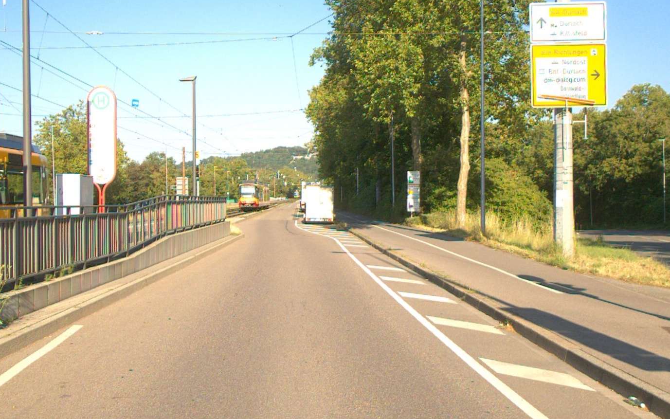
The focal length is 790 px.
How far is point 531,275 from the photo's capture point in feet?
54.8

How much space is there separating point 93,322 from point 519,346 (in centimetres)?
516

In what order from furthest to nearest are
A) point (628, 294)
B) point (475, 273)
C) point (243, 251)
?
point (243, 251)
point (475, 273)
point (628, 294)

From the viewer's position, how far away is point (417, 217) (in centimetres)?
4471

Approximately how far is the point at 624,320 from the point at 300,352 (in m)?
4.45

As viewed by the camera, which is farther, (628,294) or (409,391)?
(628,294)

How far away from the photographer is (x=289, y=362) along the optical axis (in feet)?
25.0

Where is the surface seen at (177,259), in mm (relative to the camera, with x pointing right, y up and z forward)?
(-3719, -1118, 18456)

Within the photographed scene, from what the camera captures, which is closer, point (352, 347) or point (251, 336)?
point (352, 347)

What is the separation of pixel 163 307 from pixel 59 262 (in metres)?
1.58

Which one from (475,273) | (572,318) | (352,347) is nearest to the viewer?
(352,347)

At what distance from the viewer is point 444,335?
9.45m

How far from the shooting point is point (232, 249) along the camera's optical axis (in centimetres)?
2487

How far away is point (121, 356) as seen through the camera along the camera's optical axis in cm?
770

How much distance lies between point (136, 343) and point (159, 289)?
203 inches

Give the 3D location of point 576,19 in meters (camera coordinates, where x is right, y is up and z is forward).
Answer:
(6.39, 4.79, 20.99)

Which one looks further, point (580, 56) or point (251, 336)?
point (580, 56)

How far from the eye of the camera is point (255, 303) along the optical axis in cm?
1200

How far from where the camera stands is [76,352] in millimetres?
7851

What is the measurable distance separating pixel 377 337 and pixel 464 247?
1654 centimetres

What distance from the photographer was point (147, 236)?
1688 centimetres

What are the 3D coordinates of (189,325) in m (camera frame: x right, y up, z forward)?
(-1.82, -1.38, 9.79)

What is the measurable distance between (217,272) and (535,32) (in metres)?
10.6
